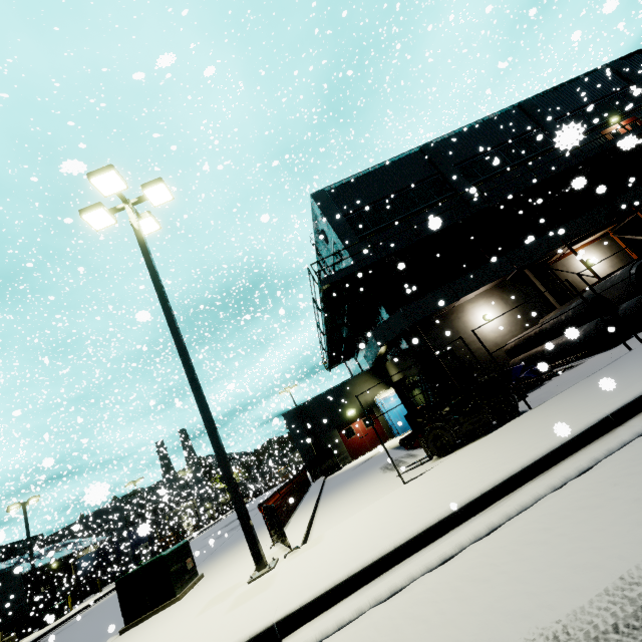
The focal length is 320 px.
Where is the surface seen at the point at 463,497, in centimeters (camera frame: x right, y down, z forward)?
(183, 226, 411)

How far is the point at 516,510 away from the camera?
3.65m

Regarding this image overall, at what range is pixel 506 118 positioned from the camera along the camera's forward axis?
71.9ft

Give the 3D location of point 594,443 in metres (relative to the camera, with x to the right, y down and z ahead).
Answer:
(3.55, 1.60, 4.17)

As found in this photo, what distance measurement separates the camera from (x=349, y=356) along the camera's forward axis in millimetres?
31312

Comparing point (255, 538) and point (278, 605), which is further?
point (255, 538)

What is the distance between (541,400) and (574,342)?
14.6 feet

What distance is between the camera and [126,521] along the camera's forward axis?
51.1 m

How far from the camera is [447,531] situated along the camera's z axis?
3.95 metres

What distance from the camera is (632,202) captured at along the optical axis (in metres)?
17.5

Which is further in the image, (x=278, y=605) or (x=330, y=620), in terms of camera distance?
(x=278, y=605)

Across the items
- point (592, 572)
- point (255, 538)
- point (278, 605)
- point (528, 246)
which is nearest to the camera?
point (592, 572)

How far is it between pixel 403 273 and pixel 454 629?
16437mm

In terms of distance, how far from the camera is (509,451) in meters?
5.08

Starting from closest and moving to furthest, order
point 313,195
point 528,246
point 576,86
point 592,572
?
point 592,572 < point 528,246 < point 313,195 < point 576,86

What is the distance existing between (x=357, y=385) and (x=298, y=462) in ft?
153

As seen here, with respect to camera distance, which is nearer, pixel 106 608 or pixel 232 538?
pixel 232 538

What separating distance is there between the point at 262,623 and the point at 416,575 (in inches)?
75.1

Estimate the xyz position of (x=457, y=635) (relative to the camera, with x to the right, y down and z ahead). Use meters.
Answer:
(1.03, 2.37, 2.42)

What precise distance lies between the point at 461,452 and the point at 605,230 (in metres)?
18.4

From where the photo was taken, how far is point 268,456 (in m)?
78.4

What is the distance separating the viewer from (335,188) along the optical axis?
67.0ft

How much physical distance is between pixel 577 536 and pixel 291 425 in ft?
69.8
